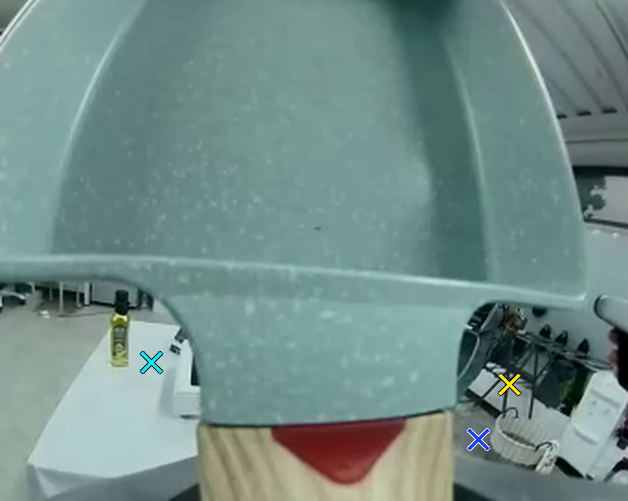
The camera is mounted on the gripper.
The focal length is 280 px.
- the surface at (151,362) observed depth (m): 0.72
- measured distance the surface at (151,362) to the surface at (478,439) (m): 2.36
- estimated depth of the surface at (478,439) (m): 1.68
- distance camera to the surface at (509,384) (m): 1.64
